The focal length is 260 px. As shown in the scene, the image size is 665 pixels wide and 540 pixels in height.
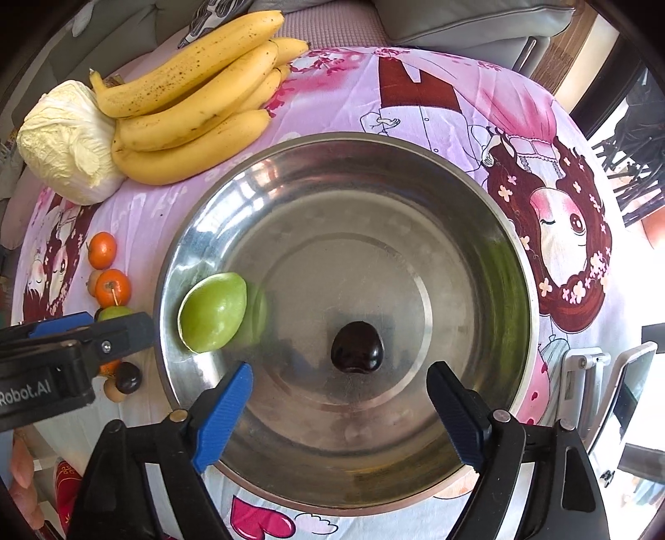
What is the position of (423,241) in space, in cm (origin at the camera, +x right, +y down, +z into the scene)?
(5.7, -3.4, 15.9)

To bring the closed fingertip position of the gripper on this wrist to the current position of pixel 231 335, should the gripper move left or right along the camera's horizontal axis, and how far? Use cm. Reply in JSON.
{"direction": "left", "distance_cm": 6.3}

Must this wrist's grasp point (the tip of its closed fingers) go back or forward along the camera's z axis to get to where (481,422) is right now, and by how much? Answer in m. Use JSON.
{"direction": "back", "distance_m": 0.065}

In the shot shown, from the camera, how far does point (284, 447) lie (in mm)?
143

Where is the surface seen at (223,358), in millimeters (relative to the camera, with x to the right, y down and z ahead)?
(-77, 45, 157)

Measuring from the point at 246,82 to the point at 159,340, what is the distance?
20.4 centimetres

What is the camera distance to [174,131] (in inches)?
5.64

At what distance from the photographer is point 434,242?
158mm

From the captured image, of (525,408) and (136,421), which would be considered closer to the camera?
(525,408)

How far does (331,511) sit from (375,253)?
0.535ft

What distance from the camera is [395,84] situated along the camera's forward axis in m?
0.191

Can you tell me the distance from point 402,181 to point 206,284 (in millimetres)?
142

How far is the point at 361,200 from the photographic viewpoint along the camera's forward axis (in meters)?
0.166

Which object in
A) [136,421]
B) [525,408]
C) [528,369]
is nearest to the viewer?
[528,369]

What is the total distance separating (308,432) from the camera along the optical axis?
14.6 cm

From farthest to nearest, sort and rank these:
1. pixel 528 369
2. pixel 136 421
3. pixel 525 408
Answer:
pixel 136 421 > pixel 525 408 > pixel 528 369

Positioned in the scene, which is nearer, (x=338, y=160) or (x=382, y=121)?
(x=338, y=160)

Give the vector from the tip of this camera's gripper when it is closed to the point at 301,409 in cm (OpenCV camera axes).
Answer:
(-2.4, 3.8, 2.1)

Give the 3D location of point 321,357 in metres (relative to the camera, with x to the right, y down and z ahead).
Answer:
(-0.009, 0.040, 0.155)

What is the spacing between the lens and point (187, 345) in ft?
0.440

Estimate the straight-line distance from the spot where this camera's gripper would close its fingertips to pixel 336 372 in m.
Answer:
0.027

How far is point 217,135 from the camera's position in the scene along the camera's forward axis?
170 mm

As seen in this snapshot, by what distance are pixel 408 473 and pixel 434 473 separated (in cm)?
1.6

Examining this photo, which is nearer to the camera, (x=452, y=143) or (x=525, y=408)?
(x=525, y=408)

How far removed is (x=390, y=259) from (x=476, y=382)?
9.8 cm

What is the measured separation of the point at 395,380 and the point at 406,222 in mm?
103

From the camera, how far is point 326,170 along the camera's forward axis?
0.159 metres
